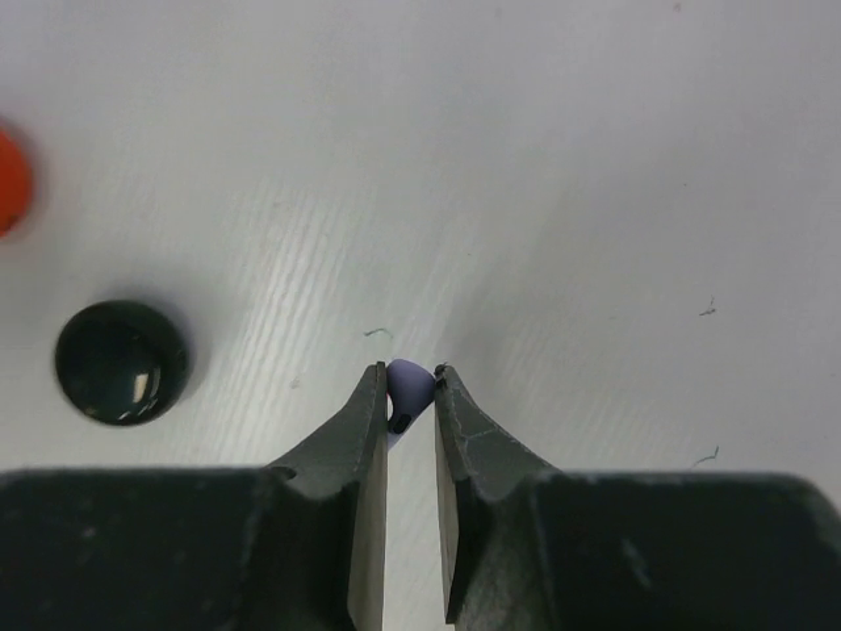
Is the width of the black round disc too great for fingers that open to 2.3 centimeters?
Yes
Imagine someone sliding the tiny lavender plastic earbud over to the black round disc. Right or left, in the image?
left
